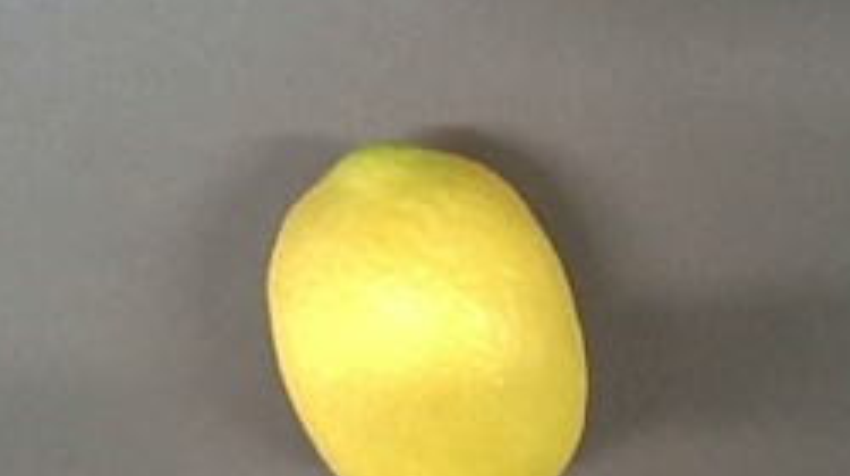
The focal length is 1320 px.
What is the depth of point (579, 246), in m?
0.31
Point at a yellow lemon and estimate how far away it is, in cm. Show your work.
Pixel: (426, 338)
Edge pixels: (278, 376), (575, 301)
Size in the image = sqrt((575 - 278)**2 + (376 - 301)**2) = 306 px
True size ~ 6.2 cm
Depth = focal length * true size / size in the image = 1320 * 6.2 / 306 = 26.7 cm
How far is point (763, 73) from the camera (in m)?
0.29
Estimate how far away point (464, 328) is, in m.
0.26
